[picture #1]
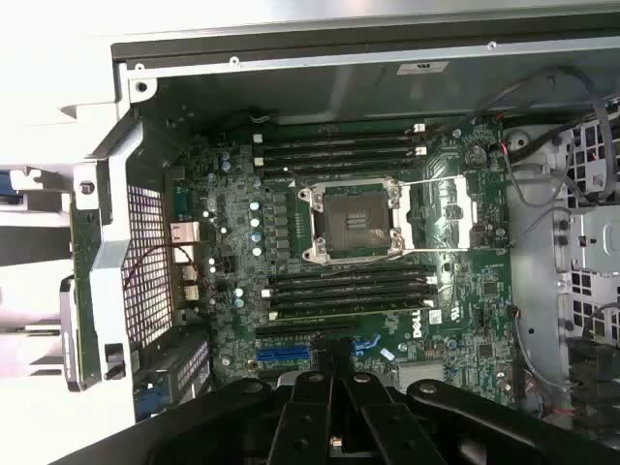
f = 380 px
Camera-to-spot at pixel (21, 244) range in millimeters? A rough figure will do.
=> It's 289 millimetres away.
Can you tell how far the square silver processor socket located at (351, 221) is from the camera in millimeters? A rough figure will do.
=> The square silver processor socket located at (351, 221) sits about 350 millimetres away.
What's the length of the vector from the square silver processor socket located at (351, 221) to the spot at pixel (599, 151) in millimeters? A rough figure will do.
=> Close to 220 millimetres.
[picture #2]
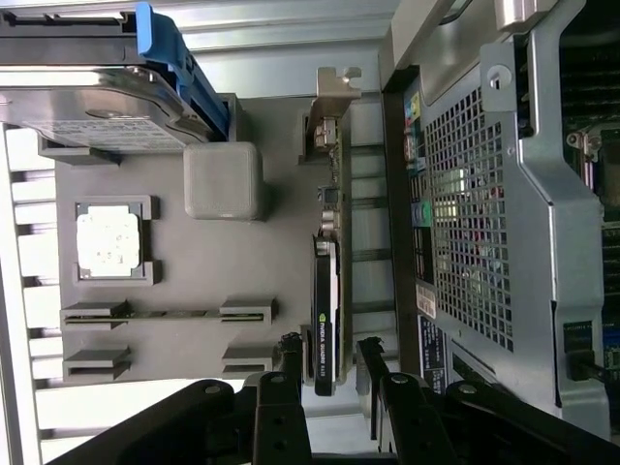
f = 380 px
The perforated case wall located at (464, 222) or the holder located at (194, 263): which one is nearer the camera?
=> The perforated case wall is in front.
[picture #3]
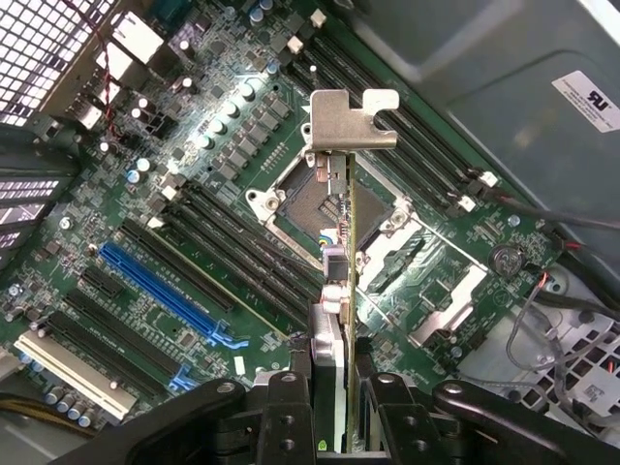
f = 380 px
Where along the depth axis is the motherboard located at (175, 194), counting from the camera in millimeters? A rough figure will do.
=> 231 millimetres or so.
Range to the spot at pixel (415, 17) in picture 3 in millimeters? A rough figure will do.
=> Approximately 188 millimetres.
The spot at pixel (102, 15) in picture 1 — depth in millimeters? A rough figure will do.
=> It's 189 millimetres away.
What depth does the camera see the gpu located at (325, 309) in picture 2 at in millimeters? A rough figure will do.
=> Maybe 211 millimetres.
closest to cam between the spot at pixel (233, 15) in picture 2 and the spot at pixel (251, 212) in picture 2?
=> Going with the spot at pixel (251, 212) in picture 2.
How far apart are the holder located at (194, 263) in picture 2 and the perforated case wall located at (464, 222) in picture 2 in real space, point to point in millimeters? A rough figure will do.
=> Somewhere around 191 millimetres.
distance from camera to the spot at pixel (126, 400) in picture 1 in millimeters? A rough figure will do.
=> The depth is 202 millimetres.
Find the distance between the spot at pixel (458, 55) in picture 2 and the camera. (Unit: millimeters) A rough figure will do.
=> 222 millimetres or so.
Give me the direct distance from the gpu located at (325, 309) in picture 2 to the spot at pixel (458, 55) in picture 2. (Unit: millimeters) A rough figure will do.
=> 166 millimetres or so.
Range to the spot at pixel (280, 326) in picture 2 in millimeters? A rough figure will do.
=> It's roughly 288 millimetres from the lens.
